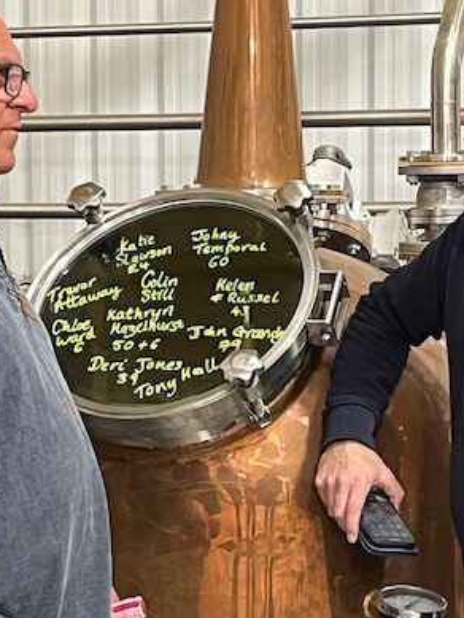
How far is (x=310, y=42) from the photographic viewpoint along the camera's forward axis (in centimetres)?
325

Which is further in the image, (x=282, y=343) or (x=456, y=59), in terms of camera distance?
(x=456, y=59)

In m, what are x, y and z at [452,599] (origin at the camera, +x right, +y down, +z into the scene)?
(0.31, 0.41, 1.88)

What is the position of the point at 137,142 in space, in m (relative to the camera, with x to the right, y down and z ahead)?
(-0.24, -0.43, 3.43)

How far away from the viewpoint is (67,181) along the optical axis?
3501mm

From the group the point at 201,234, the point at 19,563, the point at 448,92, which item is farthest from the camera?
the point at 448,92

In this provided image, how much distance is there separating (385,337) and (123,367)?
37 centimetres

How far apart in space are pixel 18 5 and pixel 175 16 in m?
0.43

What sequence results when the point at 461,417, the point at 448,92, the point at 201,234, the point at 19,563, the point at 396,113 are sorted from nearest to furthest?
the point at 19,563
the point at 461,417
the point at 201,234
the point at 448,92
the point at 396,113

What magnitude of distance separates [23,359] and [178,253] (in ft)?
2.16

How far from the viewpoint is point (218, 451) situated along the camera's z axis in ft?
5.87

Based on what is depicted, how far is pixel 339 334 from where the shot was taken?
1.87 meters

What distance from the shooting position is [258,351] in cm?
181

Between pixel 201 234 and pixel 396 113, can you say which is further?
pixel 396 113

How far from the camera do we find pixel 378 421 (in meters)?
1.82

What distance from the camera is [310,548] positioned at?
1764 mm

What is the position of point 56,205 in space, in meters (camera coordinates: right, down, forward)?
(-0.43, -0.25, 3.27)

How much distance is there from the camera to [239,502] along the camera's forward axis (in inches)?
69.3

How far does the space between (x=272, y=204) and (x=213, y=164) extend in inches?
10.1

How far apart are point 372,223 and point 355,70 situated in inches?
35.8

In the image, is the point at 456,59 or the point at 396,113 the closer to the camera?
the point at 456,59

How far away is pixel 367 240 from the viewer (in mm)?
2298

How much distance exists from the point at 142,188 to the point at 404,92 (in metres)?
0.72
